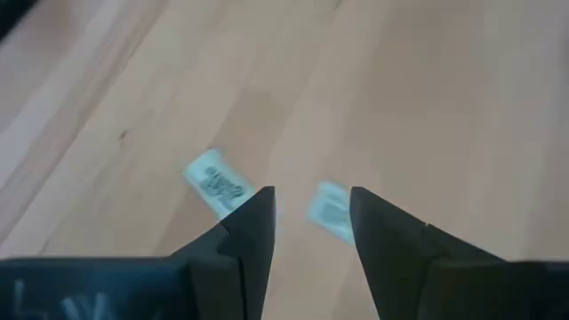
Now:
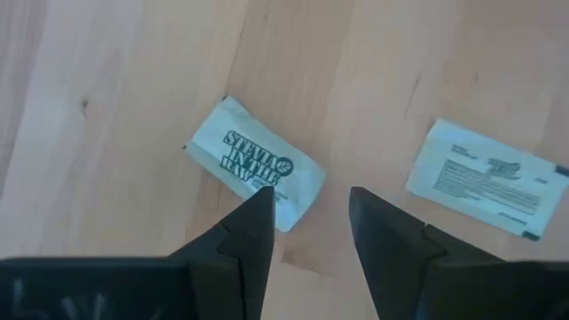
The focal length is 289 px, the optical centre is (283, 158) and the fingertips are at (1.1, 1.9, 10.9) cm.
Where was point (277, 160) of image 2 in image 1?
[235, 187]
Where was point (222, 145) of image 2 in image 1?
[204, 173]
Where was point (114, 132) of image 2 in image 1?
[136, 156]
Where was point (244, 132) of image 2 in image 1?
[219, 168]
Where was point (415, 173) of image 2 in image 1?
[312, 207]
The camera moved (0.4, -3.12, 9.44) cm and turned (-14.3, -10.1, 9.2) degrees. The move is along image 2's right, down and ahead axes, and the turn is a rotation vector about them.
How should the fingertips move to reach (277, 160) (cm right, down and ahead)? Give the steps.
Match in image 1: (235, 187)
Lens distortion: small
Without the rotation = (235, 187) rotated by (14.3, 10.1, -9.2) degrees = (286, 118)
Shift in y = 118 - 160 = -42 px
Pixels from centre = 118 - 158 = -40 px
Depth = (focal length * move down - pixels from centre * move ahead) / shift = (289 * (-3.12) - (-40) * 9.44) / (-42) = (-901.68 - (-377.6)) / (-42) = -524.08 / (-42) = 12.5 cm
Right of the camera = (x - centre x) * depth / focal length = (277 - 283) * 12.5 / 289 = -0.3 cm
Down from the camera = (y - centre y) * depth / focal length = (160 - 158) * 12.5 / 289 = 0.1 cm
Offset = (right, down, depth) - fingertips = (-0.3, 0.1, 12.5) - (1.1, 1.9, 10.9) = (-1.4, -1.8, 1.6) cm
Between the fingers? no
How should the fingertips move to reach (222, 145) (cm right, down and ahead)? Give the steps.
Match in image 1: (204, 173)
Lens distortion: small
Without the rotation = (204, 173) rotated by (14.3, 10.1, -9.2) degrees = (254, 109)
Shift in y = 109 - 145 = -36 px
Pixels from centre = 109 - 158 = -49 px
Depth = (focal length * move down - pixels from centre * move ahead) / shift = (289 * (-3.12) - (-49) * 9.44) / (-36) = (-901.68 - (-462.56)) / (-36) = -439.12 / (-36) = 12.2 cm
Right of the camera = (x - centre x) * depth / focal length = (222 - 283) * 12.2 / 289 = -2.6 cm
Down from the camera = (y - centre y) * depth / focal length = (145 - 158) * 12.2 / 289 = -0.5 cm
Offset = (right, down, depth) - fingertips = (-2.6, -0.5, 12.2) - (1.1, 1.9, 10.9) = (-3.7, -2.4, 1.3) cm
Between the fingers? no
